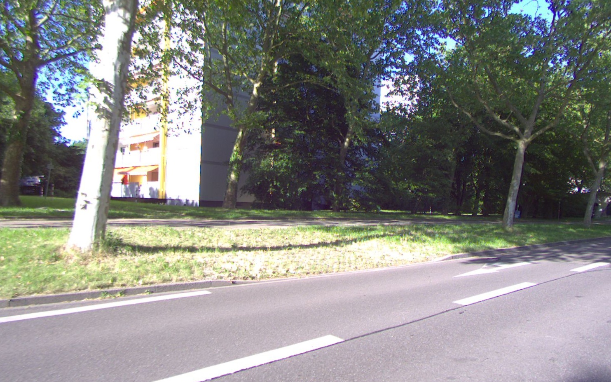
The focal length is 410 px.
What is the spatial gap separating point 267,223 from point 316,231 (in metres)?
2.61

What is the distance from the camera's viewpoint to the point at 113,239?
27.5ft

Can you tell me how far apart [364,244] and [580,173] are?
182 feet

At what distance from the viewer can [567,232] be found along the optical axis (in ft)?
71.0

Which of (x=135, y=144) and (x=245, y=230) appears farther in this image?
(x=135, y=144)

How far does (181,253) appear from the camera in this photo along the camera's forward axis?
8795 millimetres

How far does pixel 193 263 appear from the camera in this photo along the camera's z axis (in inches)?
321

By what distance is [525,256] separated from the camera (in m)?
12.9

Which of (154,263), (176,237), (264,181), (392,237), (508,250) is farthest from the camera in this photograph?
(264,181)

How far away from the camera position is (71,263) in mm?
7342

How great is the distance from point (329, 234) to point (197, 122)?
20.7m

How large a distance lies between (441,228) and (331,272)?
10.1 meters

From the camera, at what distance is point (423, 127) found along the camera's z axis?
28.9 m

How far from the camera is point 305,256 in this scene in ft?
34.2

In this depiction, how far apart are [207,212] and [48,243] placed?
35.6ft

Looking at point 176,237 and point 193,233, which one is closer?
point 176,237

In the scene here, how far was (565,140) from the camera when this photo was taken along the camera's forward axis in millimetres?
38509

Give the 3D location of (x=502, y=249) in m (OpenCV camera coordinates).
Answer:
(7.00, 2.02, 14.57)

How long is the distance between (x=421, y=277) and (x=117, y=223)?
9.01 metres

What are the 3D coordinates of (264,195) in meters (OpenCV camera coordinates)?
(-2.52, 0.28, 24.77)

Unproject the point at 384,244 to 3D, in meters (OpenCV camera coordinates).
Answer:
(2.45, 1.62, 12.76)

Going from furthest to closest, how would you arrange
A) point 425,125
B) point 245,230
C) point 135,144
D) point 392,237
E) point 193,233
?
point 135,144 → point 425,125 → point 392,237 → point 245,230 → point 193,233
